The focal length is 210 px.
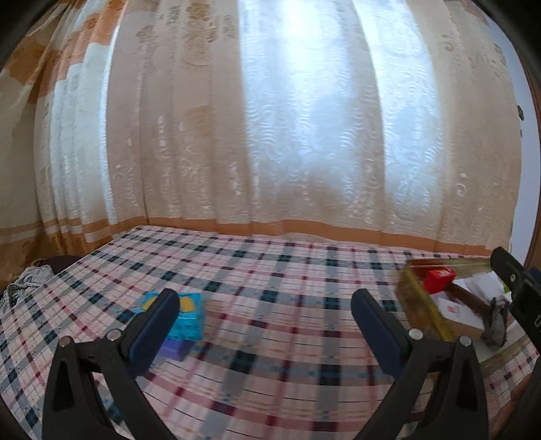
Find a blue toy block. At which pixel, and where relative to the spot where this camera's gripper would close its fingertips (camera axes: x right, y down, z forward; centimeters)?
(188,318), offset (-6.7, 4.1, 3.1)

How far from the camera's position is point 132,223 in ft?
1.73

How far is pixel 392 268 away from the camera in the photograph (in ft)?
1.05

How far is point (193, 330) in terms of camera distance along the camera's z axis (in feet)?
0.54

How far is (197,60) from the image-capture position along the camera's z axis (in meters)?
0.33

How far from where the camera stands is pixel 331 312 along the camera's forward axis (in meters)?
0.23

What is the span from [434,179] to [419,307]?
276mm

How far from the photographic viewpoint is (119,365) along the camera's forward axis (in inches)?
1.76

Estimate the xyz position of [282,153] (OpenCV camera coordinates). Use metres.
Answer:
(0.035, -0.154, 0.386)

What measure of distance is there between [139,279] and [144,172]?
12.13 inches

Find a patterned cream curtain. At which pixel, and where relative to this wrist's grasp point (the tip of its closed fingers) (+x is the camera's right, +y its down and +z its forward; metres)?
[287, 135], offset (0.046, -0.225, 0.246)

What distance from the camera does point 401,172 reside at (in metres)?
0.33

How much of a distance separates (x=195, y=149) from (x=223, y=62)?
0.669 feet

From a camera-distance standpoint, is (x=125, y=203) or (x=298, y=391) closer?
(x=298, y=391)

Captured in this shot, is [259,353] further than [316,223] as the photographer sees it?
No

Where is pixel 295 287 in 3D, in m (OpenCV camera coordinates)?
(0.044, 0.080, 0.287)

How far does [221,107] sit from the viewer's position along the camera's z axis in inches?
13.78

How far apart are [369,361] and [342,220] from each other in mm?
295

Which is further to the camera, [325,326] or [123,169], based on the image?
[123,169]

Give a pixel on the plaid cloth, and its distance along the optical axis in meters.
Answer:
(287, 270), 0.328 meters
